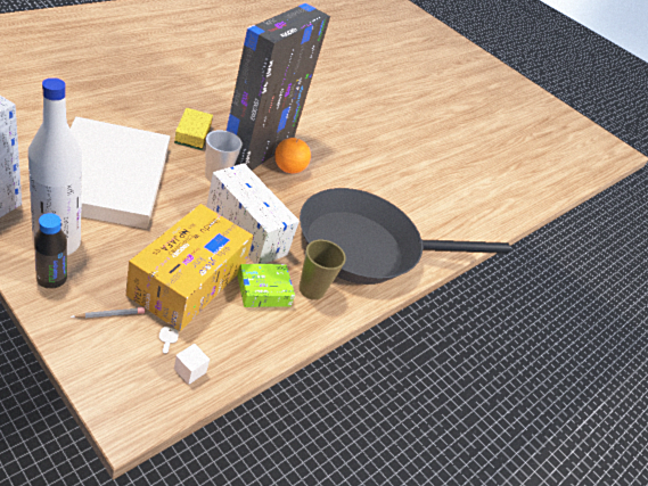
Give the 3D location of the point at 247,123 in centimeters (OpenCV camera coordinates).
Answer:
(-14.5, -22.7, 121.4)

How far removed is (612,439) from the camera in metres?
2.160

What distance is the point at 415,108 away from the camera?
1.685m

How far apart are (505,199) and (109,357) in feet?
3.158

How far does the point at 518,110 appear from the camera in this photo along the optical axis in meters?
1.830

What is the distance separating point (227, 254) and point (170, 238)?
0.308ft

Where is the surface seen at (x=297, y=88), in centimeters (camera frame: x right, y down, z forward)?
(-5.3, -30.9, 128.5)

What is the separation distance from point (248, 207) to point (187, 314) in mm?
229

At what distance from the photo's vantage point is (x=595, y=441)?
213.6cm

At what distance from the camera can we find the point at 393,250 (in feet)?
4.115

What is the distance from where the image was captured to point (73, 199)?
0.956 meters

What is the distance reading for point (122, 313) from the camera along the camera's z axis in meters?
0.968

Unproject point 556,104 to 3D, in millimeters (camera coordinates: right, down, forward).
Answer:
(669, -401, 1924)

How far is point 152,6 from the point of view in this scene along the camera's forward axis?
5.593 ft

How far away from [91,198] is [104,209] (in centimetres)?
3.0

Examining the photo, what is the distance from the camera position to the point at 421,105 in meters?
1.707

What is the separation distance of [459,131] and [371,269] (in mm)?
621
